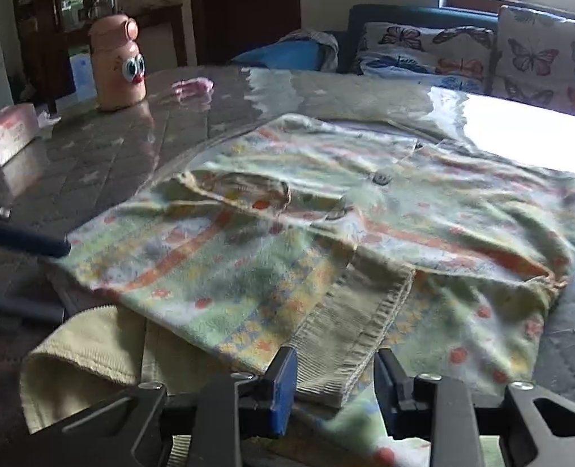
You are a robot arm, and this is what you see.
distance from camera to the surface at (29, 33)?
380.5 cm
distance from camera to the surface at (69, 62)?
386.7 cm
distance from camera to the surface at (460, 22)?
156.8 cm
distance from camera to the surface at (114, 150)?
46.1 cm
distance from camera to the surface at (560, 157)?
37.1 cm
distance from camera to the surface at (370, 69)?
163.8 cm
